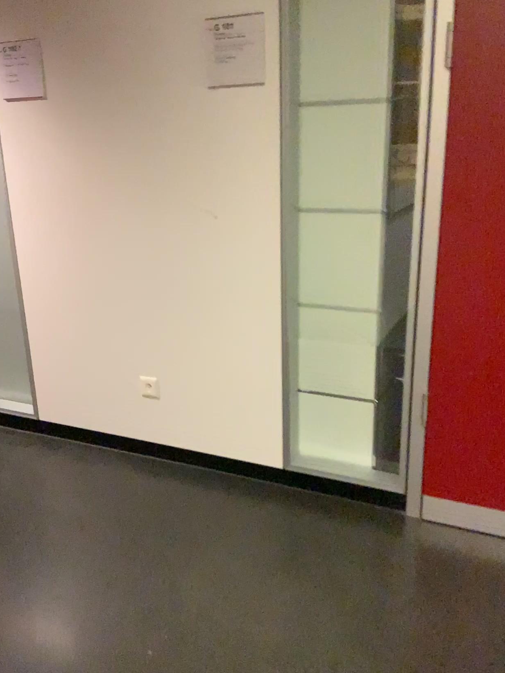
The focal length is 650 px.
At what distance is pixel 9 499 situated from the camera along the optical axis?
8.31ft

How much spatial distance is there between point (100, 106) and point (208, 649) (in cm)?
189

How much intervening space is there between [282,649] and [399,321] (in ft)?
3.77

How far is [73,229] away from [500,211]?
1625 mm

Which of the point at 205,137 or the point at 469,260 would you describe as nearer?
the point at 469,260

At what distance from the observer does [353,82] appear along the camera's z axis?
2.14m

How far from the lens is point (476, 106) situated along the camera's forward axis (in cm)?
191

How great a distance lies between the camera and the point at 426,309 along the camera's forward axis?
84.2 inches

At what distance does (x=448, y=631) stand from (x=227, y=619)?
62 centimetres

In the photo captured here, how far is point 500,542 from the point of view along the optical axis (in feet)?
7.31

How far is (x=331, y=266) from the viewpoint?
2.36 metres

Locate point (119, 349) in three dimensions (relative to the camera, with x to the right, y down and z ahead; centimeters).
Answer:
(-56, 5, 273)

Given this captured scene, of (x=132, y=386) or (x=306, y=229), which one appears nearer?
(x=306, y=229)

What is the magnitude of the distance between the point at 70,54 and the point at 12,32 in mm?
286

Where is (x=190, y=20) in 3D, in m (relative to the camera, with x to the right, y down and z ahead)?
(-0.21, -1.06, 2.19)

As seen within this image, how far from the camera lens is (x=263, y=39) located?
82.8 inches

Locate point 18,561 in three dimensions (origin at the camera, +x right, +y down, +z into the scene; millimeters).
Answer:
(-785, 753, 2170)

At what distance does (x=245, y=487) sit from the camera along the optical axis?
258cm

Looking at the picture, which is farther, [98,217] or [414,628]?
[98,217]

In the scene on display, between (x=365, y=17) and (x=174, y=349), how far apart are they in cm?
136

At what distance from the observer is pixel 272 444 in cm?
254

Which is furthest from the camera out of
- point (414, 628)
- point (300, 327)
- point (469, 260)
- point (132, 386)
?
point (132, 386)

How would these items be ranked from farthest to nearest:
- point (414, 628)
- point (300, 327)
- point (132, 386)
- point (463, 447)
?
point (132, 386)
point (300, 327)
point (463, 447)
point (414, 628)
